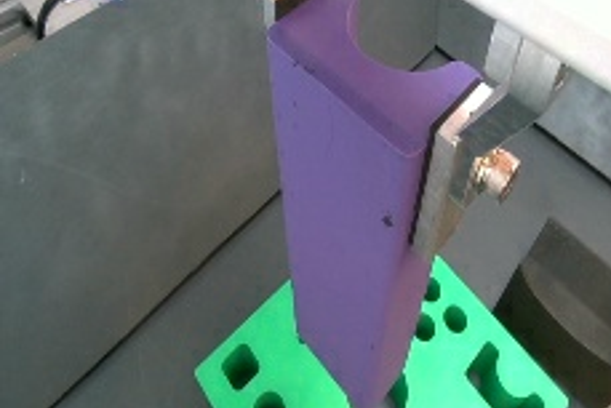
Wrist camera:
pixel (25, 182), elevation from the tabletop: 11 cm
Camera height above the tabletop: 39 cm
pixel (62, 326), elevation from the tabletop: 4 cm
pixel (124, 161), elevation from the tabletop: 9 cm
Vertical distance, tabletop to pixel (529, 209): 0 cm
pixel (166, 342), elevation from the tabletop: 0 cm
